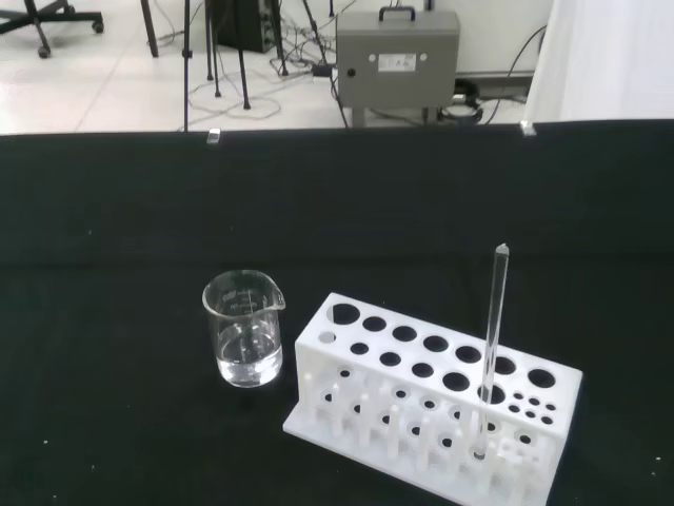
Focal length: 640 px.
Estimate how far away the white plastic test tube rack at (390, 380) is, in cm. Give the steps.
Real size ≈ 22.5 cm
Edge pixels: (297, 367), (561, 450)
Size in the image = sqrt((561 - 297)^2 + (450 - 367)^2) = 277 px
Depth = focal length * real size / size in the image = 640 * 22.5 / 277 = 52.0 cm
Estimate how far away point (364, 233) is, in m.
0.82
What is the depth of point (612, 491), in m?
0.53
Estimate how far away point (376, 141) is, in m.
1.00
